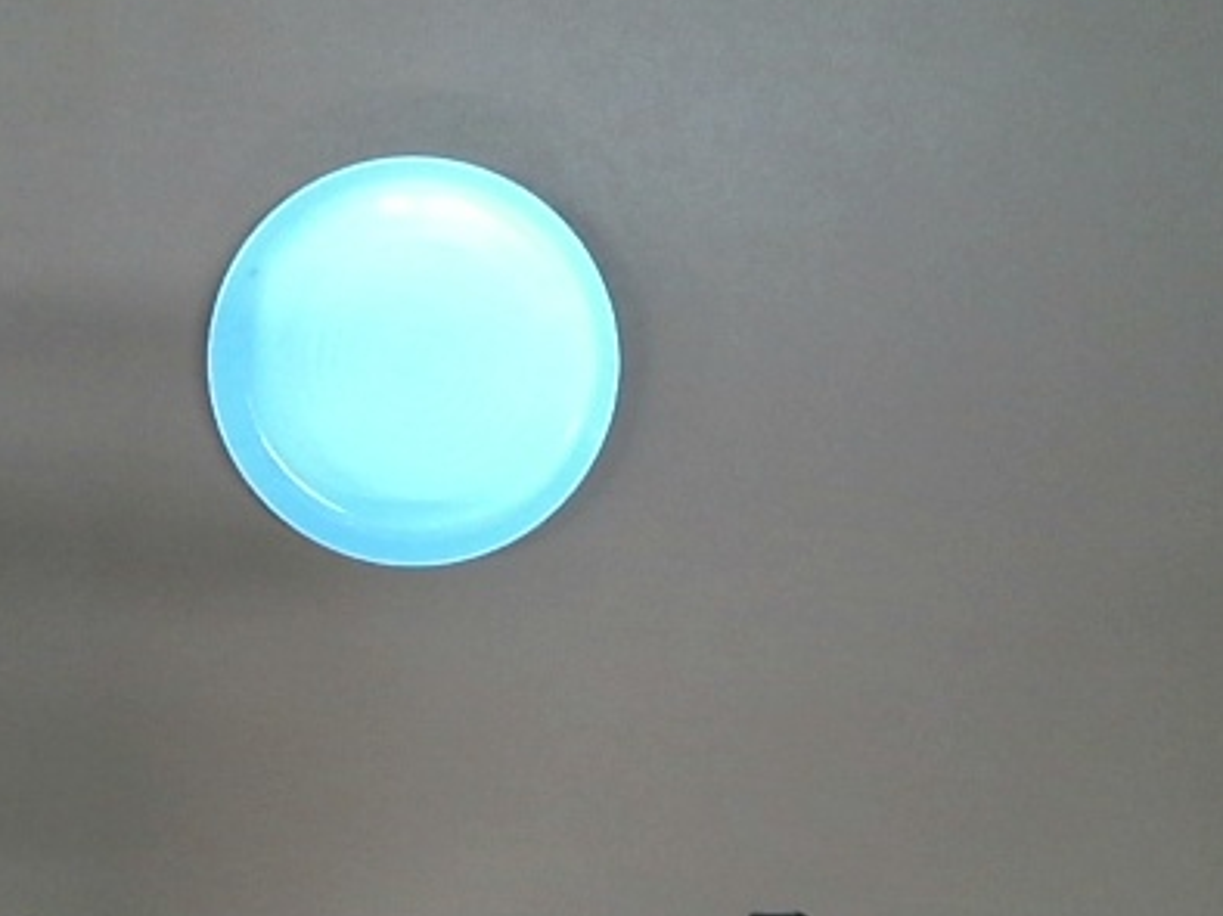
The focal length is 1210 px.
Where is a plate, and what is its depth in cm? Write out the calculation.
Pixel: (414, 361)
Edges: (268, 215), (560, 507)
Apparent span = √((560 − 268)² + (507 − 215)²) = 413 px
Actual span ≈ 18.8 cm
Depth = focal length × actual span / apparent span = 1210 × 18.8 / 413 = 55.1 cm
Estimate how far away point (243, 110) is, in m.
0.526
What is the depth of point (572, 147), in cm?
53.4
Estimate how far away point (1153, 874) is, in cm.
63.5
